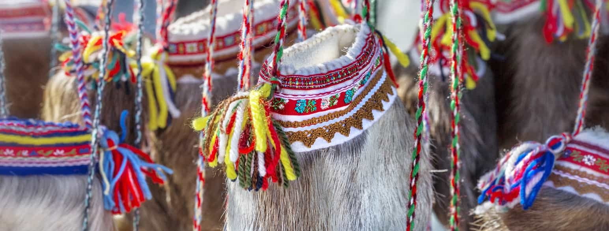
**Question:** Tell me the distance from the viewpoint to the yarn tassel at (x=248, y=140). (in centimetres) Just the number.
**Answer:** 66.9

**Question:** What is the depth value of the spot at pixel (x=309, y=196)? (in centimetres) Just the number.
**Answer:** 70.5

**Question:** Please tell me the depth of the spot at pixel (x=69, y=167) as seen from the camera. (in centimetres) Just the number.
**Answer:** 85.4

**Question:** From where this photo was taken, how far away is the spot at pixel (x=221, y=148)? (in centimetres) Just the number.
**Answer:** 66.1

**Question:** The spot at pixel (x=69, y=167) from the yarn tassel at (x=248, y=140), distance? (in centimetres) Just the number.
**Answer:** 26.7

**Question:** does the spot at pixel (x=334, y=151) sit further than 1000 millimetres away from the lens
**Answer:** No

